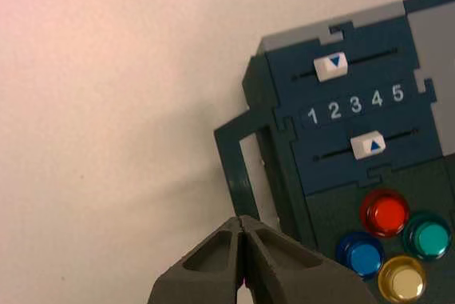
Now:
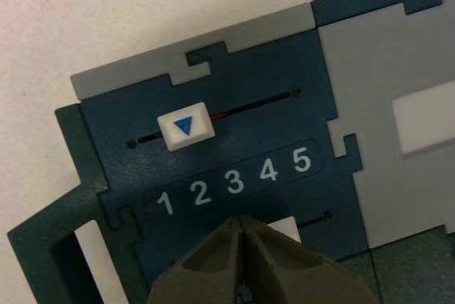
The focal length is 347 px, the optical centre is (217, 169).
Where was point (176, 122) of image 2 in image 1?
[330, 59]
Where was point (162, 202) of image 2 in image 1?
[311, 115]
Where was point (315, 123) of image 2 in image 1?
[406, 70]
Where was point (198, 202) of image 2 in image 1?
[333, 116]
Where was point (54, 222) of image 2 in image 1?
[243, 125]
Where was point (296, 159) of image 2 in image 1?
[394, 92]
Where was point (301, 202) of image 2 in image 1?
[396, 120]
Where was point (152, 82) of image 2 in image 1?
[309, 42]
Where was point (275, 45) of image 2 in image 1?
[382, 23]
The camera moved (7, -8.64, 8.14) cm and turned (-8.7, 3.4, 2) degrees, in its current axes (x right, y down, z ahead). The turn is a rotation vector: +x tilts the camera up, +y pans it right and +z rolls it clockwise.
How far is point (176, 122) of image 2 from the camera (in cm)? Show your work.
Same point in image 1: (330, 59)
Lens distortion: small
Corrected for the turn = (330, 59) rotated by (8.7, -3.4, -2) degrees = (309, -4)
Parallax in x = 309 - 176 = 133 px
Pixels from centre = 309 - 217 = 92 px
Depth = (focal length * move right - pixels from centre * move ahead) / parallax = (347 * 7 - 92 * 8.14) / 133 = (2429 - 748.88) / 133 = 1680.12 / 133 = 12.6 cm
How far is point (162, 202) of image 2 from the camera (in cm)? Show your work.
Same point in image 1: (311, 115)
Lens distortion: small
Corrected for the turn = (311, 115) rotated by (8.7, -3.4, -2) degrees = (289, 57)
Parallax in y = 57 - 202 = -145 px
Pixels from centre = 57 - 169 = -112 px
Depth = (focal length * move down - pixels from centre * move ahead) / parallax = (347 * (-8.64) - (-112) * 8.14) / (-145) = (-2998.08 - (-911.68)) / (-145) = -2086.4 / (-145) = 14.4 cm
